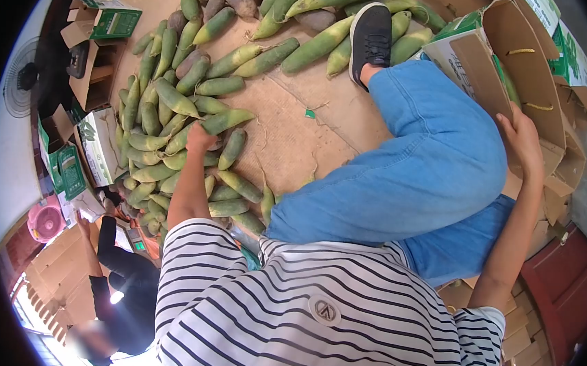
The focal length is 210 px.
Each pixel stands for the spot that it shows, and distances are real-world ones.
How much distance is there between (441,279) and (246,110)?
26.81 inches

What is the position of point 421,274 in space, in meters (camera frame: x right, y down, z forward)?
(0.259, 0.190, 0.342)

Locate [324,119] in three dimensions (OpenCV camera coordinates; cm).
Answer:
(9.0, -18.6, 59.4)

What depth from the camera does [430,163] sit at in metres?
0.188

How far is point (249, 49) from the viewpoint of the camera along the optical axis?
502mm

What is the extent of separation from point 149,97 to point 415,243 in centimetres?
88.1

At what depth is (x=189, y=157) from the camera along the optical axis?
414 mm

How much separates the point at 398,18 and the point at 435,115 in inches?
17.22

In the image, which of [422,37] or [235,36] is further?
[235,36]

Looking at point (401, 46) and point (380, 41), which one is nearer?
point (380, 41)

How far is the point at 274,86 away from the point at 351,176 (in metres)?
0.437

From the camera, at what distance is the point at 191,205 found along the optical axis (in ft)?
1.065

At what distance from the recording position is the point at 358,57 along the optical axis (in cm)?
42.7

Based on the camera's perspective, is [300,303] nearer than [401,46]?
Yes

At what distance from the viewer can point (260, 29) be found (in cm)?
48.2

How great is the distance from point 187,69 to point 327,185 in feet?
1.951

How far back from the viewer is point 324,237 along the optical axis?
1.030 feet

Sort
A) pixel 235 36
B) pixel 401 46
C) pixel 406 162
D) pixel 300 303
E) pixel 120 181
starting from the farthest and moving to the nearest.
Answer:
pixel 120 181 > pixel 235 36 > pixel 401 46 > pixel 406 162 > pixel 300 303

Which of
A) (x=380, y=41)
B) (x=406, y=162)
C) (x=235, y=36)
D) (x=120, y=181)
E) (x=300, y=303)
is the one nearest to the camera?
(x=300, y=303)

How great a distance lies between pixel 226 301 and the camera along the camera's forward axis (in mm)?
154

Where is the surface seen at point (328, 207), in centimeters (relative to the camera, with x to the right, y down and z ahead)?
(5.0, 3.5, 29.6)

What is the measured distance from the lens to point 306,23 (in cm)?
44.2

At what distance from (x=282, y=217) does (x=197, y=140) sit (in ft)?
0.915
